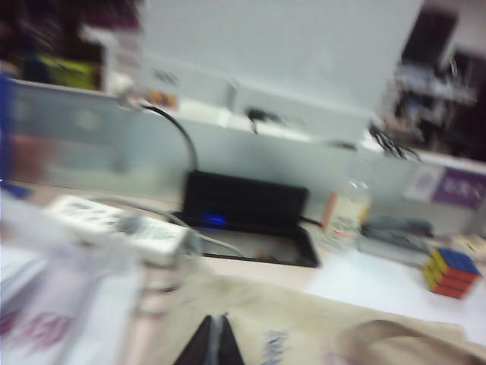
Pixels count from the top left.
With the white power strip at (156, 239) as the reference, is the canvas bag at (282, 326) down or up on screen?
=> down
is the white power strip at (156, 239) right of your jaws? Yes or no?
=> no
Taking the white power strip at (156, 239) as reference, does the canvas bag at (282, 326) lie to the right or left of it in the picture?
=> right
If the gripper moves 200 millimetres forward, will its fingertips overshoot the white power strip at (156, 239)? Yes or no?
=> no
